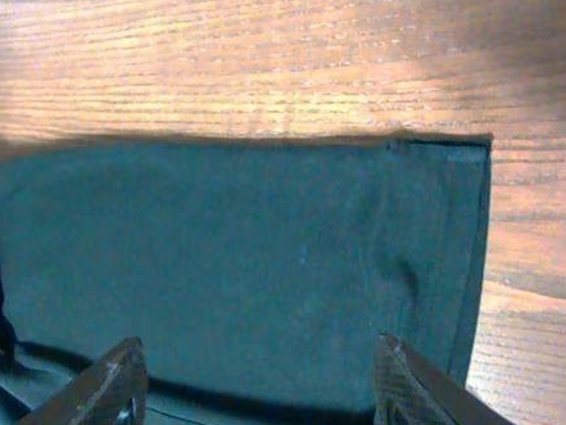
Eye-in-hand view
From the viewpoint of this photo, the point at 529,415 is 212 mm away.
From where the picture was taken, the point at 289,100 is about 252 mm away.
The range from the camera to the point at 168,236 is 280 mm.
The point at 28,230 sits 326 mm from the camera.
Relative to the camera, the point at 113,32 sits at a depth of 297 mm.
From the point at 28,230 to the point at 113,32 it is 171 mm.
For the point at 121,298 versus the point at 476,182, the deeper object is the point at 121,298.
